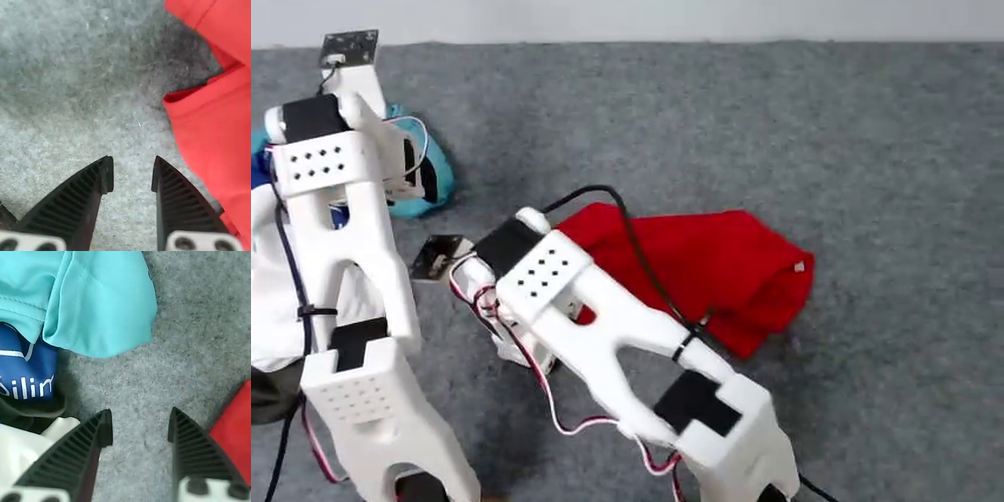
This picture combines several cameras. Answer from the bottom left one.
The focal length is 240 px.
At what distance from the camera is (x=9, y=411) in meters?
0.166

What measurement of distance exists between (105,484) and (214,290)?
208 mm

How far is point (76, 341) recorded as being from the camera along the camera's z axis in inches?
6.72

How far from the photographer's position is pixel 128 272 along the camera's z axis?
0.176 m

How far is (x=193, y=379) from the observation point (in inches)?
8.57

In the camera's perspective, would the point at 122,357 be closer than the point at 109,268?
No

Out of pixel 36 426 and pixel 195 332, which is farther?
pixel 195 332

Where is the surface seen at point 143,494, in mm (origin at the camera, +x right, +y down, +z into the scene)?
(18, 118, 237)

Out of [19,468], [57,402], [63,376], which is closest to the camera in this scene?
[19,468]

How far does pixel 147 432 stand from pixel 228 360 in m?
0.100

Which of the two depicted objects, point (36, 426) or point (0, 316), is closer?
point (0, 316)

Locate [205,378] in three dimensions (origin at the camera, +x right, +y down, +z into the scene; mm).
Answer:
(74, 2, 218)

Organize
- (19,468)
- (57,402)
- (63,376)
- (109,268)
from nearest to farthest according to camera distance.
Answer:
(19,468) < (109,268) < (57,402) < (63,376)

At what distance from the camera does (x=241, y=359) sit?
0.215m

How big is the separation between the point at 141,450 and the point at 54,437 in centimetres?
8.7

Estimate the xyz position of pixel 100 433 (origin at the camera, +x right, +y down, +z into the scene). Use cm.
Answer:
(-1.2, 2.9, 11.9)

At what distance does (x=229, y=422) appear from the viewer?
0.701 ft

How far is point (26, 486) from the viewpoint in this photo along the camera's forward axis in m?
0.079

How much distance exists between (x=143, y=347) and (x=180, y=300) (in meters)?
0.052

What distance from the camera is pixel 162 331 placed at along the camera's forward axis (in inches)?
8.29

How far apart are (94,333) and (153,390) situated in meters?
0.079

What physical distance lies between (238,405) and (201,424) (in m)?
0.037

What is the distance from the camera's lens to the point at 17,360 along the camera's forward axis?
169mm
